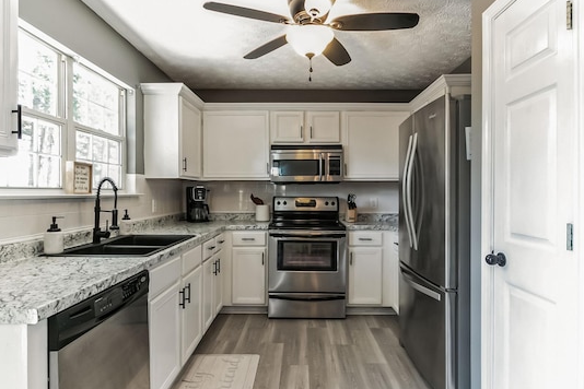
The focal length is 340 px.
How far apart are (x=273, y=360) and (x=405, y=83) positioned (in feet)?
10.2

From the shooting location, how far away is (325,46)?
2060mm

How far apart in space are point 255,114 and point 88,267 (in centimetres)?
264

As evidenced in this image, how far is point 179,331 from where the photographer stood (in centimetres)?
221

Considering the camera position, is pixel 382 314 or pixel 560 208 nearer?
pixel 560 208

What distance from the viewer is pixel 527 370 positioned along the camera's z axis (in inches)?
52.0

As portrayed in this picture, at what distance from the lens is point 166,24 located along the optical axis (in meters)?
2.53

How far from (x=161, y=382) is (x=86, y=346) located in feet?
2.96

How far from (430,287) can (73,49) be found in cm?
265

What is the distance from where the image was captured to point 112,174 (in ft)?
9.08

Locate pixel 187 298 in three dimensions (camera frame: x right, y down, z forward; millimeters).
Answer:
(-702, 706, 2340)

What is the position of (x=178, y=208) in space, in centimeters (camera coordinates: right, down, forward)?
(-129, 16, 397)

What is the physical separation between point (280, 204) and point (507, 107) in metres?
2.74

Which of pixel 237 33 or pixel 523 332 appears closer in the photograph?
pixel 523 332

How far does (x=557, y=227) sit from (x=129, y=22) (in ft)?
9.23

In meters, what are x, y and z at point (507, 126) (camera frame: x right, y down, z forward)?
(0.94, -0.30, 1.45)

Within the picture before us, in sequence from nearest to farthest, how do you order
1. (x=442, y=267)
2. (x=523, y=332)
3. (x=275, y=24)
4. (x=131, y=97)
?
(x=523, y=332) → (x=442, y=267) → (x=275, y=24) → (x=131, y=97)

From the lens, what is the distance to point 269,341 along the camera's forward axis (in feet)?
9.42

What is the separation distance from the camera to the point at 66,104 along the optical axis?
2148 millimetres

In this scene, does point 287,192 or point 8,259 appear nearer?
point 8,259

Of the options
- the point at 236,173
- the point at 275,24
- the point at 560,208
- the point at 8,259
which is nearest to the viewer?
the point at 560,208

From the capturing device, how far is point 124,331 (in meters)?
1.41

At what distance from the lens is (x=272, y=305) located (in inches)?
133
